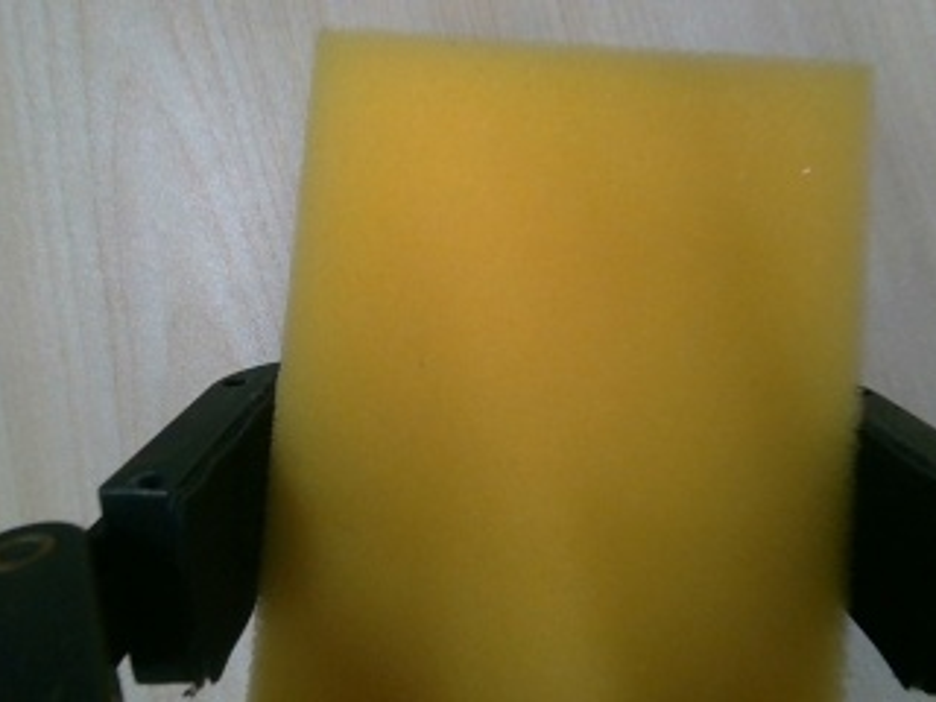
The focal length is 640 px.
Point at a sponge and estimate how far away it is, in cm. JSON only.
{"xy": [568, 381], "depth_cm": 6.2}
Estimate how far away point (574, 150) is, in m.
0.065
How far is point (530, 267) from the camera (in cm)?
6.3
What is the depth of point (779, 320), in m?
0.063
